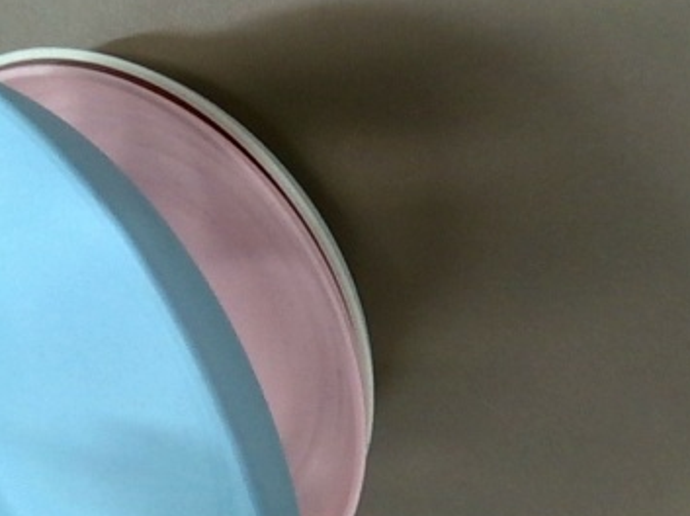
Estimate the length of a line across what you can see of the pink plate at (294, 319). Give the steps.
Actual size ≈ 15.2 cm
Opposite edges: (85, 53), (366, 452)
Size in the image = √((366 − 85)² + (452 − 53)²) = 488 px
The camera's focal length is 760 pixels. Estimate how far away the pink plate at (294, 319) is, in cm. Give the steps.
Distance = focal length × actual size ÷ size in the image = 760 × 15.2 ÷ 488 = 23.7 cm
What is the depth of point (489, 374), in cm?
23.7
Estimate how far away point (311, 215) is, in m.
0.23
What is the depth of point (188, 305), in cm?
13.7
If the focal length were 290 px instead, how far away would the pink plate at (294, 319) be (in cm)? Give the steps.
Distance = focal length × actual size ÷ size in the image = 290 × 15.2 ÷ 488 = 9.0 cm
